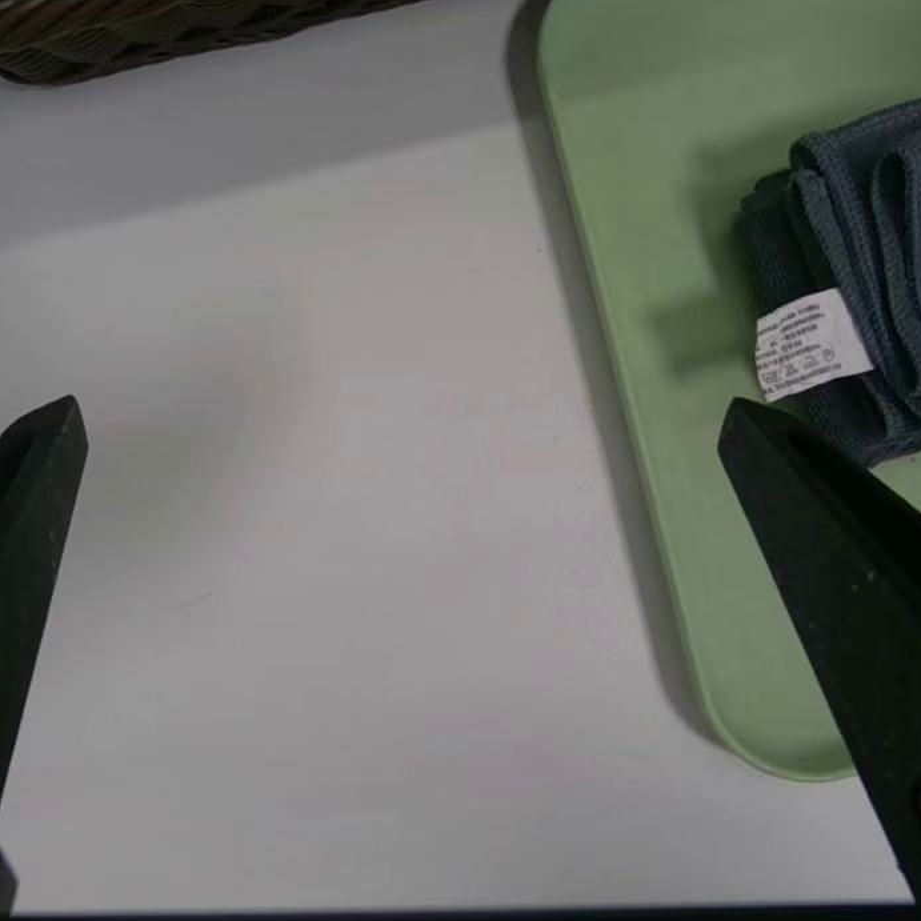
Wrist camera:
Planning a pinch grasp on the white tag: how wide is it?
Approximately 2.9cm
Estimate the camera's range to the white tag.
Approximately 24.2cm
